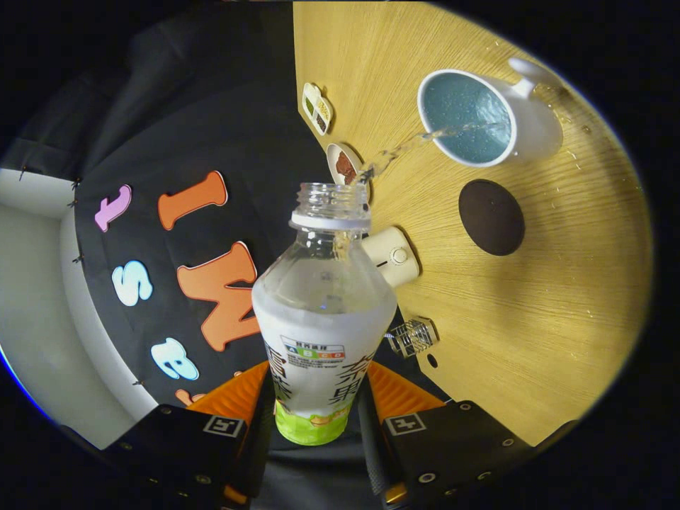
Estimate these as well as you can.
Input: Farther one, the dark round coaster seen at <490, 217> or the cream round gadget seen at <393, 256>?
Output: The cream round gadget, it's more distant.
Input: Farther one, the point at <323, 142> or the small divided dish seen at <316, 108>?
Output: The point at <323, 142>, it's more distant.
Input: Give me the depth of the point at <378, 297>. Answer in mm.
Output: Approximately 83 mm.
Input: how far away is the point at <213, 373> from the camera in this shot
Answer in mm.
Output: It's roughly 668 mm from the lens.
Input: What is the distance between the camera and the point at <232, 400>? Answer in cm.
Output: Estimated at 8.3 cm.
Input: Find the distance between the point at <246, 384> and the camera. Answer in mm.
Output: It's roughly 100 mm from the lens.
